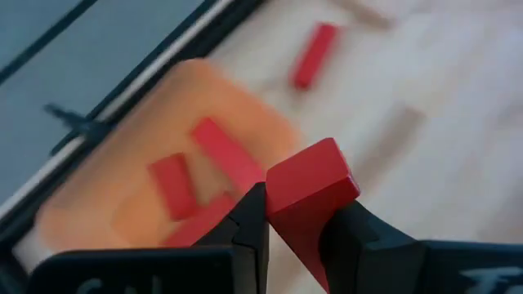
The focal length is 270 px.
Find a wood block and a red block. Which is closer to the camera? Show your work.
Wood block: at (167, 170), depth ≈ 25.5 cm
Red block: at (313, 188), depth ≈ 8.5 cm
Depths: 8.5 < 25.5
Closer: red block
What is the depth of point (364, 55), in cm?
28.6
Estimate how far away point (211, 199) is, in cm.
25.8
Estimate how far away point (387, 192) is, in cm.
24.7
